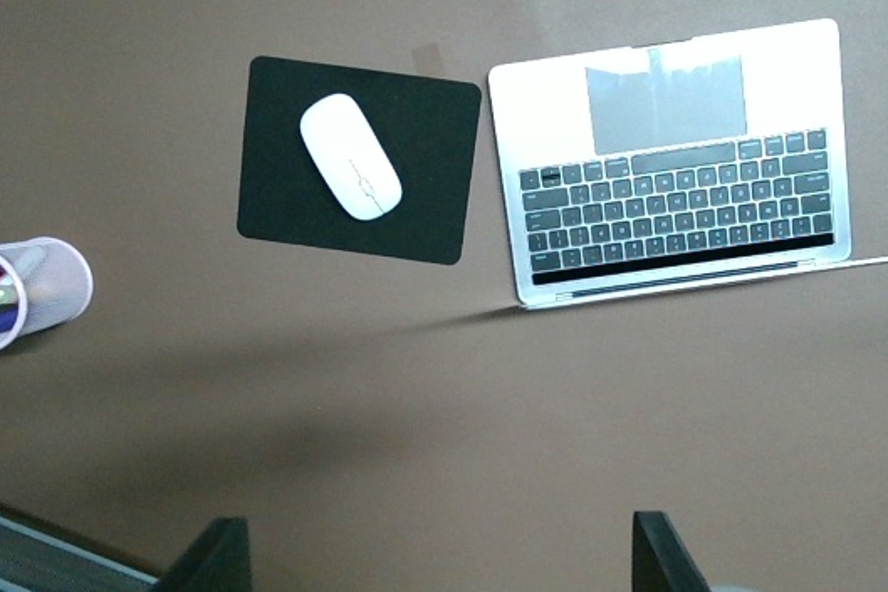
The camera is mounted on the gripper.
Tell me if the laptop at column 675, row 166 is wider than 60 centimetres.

no

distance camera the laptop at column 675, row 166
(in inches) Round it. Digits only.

22

